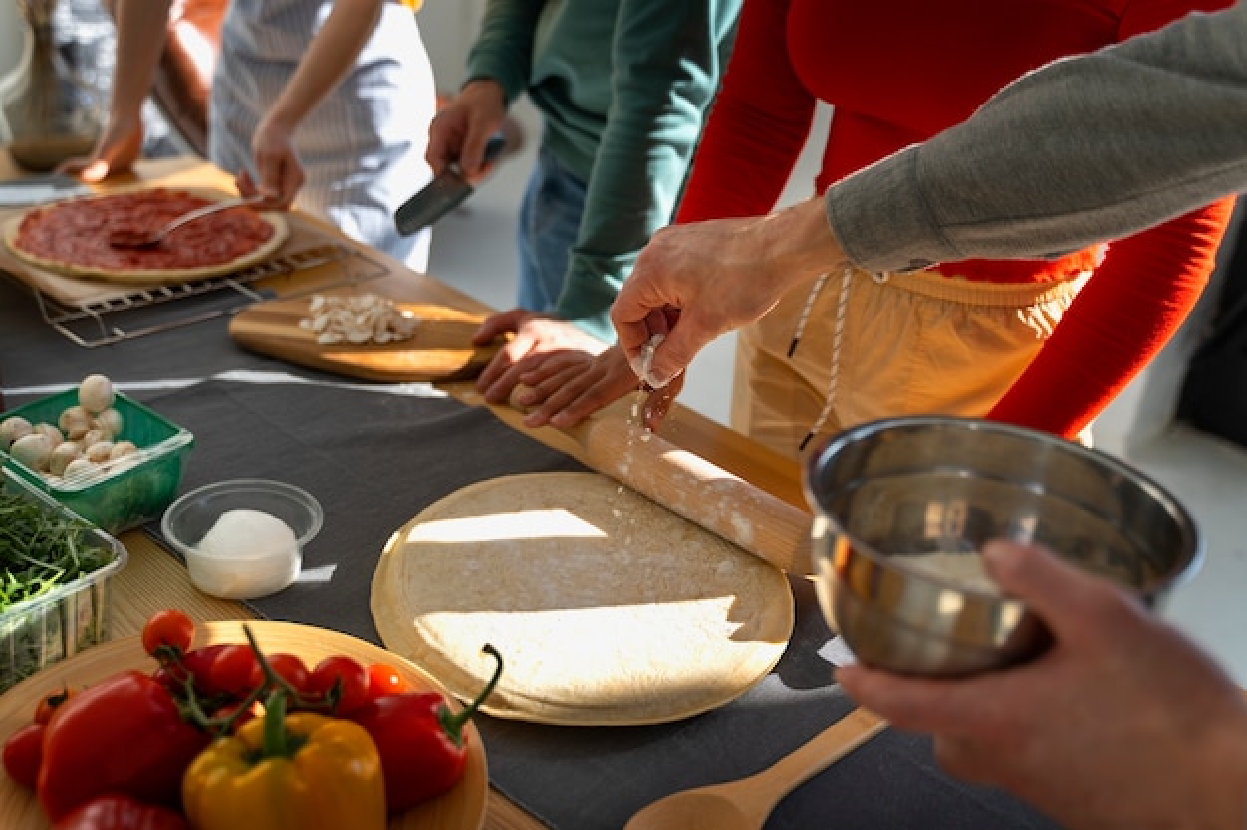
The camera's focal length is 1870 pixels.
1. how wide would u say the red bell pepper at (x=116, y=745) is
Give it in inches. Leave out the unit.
3
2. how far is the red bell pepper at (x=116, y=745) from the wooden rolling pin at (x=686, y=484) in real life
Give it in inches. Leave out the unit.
20
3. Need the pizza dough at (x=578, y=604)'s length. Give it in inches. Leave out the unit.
11
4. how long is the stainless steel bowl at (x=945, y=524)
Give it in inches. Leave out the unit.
8
